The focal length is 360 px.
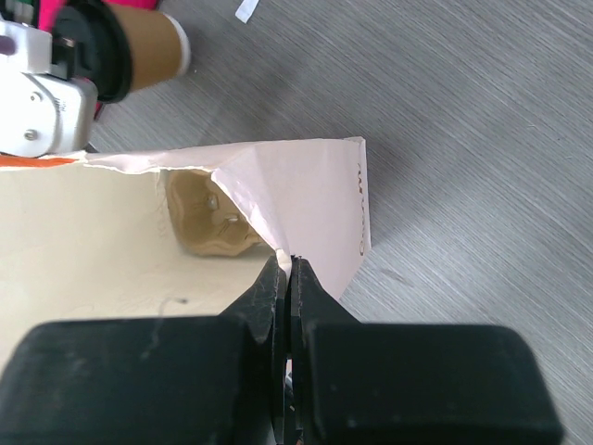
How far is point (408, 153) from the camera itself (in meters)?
0.342

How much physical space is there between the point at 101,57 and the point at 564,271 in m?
0.437

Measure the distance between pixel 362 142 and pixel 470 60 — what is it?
0.113 metres

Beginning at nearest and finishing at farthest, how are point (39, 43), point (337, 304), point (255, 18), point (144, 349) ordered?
point (144, 349) → point (337, 304) → point (39, 43) → point (255, 18)

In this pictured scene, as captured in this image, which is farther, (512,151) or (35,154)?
(512,151)

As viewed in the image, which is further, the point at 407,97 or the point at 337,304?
the point at 407,97

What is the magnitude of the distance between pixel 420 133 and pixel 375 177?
0.057 meters

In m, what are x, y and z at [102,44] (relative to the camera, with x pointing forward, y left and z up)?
(0.293, 0.160, 0.145)

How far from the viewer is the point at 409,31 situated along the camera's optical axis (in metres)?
0.319

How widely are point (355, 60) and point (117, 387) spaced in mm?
359

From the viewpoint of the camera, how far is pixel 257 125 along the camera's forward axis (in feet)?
1.283

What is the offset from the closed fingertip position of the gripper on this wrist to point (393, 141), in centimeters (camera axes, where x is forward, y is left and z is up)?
(19.5, -9.4, 9.5)

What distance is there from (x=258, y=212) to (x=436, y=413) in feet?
0.352

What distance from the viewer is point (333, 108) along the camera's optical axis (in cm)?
35.8

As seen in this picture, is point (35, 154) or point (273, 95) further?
point (273, 95)

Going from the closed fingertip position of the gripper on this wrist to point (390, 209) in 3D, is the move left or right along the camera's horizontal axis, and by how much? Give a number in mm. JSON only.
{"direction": "right", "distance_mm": 95}

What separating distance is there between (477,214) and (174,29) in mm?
344

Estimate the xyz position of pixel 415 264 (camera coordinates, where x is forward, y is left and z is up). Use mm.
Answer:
(364, -118, -43)

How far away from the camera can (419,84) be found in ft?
1.070

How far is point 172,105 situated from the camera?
0.423 m

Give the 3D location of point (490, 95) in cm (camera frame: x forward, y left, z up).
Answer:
(30.8, -16.5, 10.9)

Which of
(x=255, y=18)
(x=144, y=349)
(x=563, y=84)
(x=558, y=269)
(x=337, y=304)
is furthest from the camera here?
(x=255, y=18)

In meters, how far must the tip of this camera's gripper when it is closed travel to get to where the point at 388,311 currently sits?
0.268

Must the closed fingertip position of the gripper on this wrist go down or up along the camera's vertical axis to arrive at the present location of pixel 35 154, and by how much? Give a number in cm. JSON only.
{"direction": "up", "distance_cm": 5.4}

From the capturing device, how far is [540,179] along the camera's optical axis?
1.013 feet

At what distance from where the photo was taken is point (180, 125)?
42.6cm

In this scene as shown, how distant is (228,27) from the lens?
0.377 m
